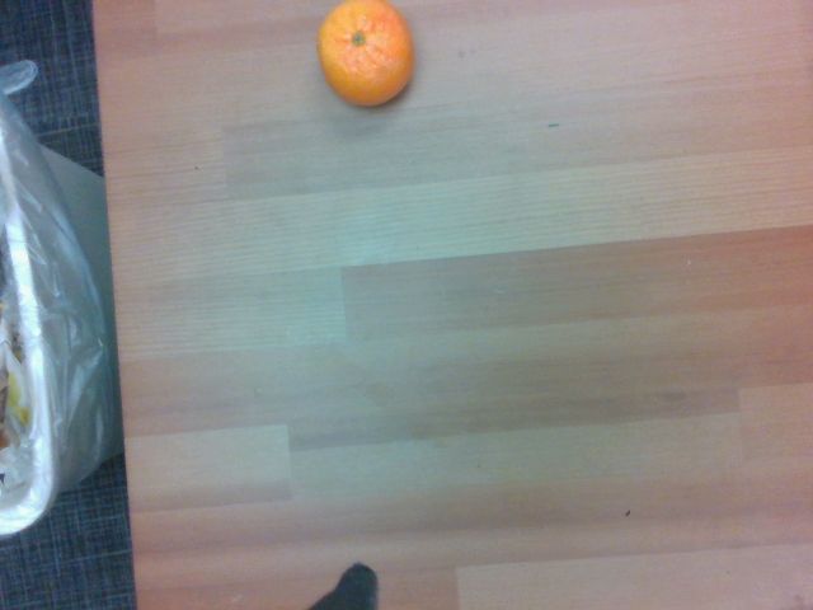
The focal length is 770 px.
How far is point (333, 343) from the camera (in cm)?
42.4
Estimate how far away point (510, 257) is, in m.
0.422
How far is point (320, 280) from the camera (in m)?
0.426
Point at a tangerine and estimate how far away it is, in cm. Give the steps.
Location: (366, 52)
Edges: (318, 53), (413, 53)
Apparent size = 413 - 318 = 95 px
Physical size ≈ 5.0 cm
Distance = focal length × physical size / apparent size = 770 × 5.0 / 95 = 40.5 cm
